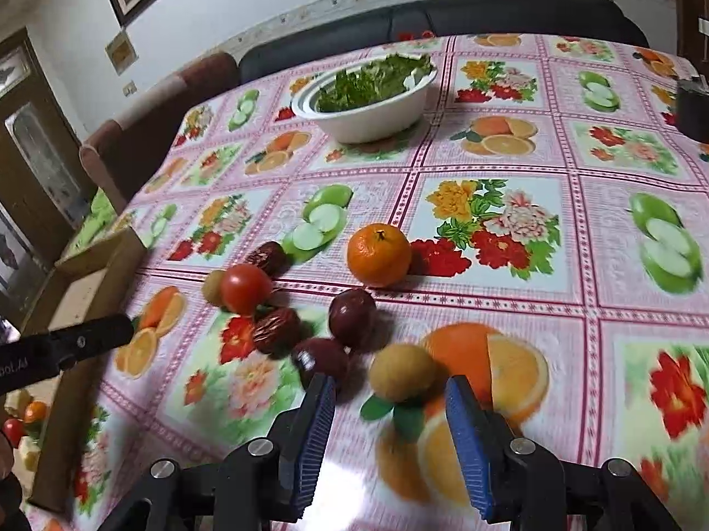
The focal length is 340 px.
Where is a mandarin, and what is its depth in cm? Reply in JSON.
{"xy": [378, 253], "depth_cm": 17.5}
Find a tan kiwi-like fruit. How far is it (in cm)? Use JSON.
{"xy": [402, 371], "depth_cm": 13.8}
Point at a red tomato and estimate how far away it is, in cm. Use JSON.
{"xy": [245, 289], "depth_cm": 18.8}
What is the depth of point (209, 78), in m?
1.280
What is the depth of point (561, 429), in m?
0.120
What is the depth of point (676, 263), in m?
0.146
